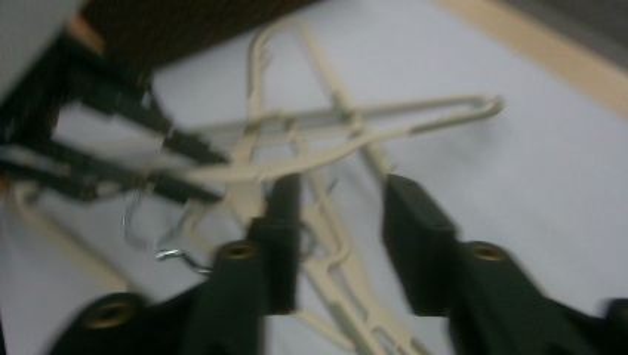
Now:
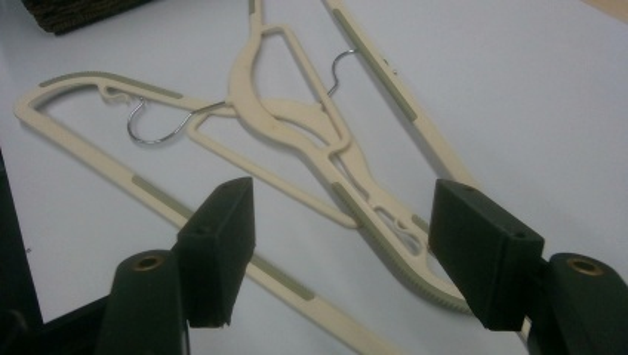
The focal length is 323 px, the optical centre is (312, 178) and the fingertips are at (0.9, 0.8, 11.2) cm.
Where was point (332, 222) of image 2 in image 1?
[331, 345]
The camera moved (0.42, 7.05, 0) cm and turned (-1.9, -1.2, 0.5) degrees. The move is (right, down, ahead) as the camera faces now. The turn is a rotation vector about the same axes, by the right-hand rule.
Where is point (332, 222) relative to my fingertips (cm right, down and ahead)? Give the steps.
Same point in image 1: (331, 345)
Lens distortion: small
With the camera's turn undone = (331, 345) rotated by (1.9, 1.2, -0.5) degrees = (339, 332)
Shift in y = 332 - 222 = 110 px
Pixels from centre = 332 - 178 = 154 px
Depth = (focal length * move down - pixels from centre * move ahead) / shift = (323 * 7.05 - 154 * 0) / 110 = (2277.15 - 0) / 110 = 2277.15 / 110 = 20.7 cm
Right of the camera = (x - centre x) * depth / focal length = (332 - 312) * 20.7 / 323 = 1.3 cm
Down from the camera = (y - centre y) * depth / focal length = (222 - 178) * 20.7 / 323 = 2.8 cm
Offset = (right, down, depth) - fingertips = (1.3, 2.8, 20.7) - (0.9, 0.8, 11.2) = (0.4, 2.0, 9.5) cm
Between the fingers? no
